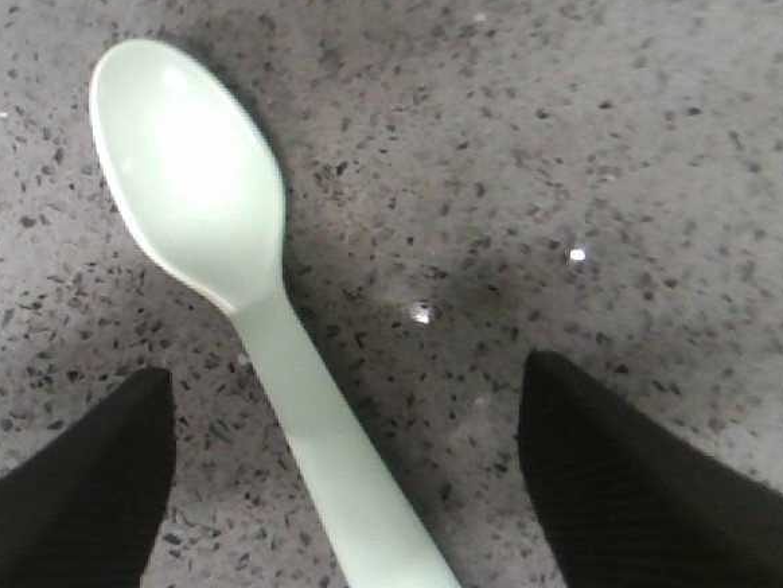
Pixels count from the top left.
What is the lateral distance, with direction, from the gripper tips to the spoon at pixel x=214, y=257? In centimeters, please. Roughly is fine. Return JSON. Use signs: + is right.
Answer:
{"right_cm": -3}
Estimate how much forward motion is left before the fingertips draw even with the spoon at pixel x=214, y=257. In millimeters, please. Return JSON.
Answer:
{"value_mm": 26}
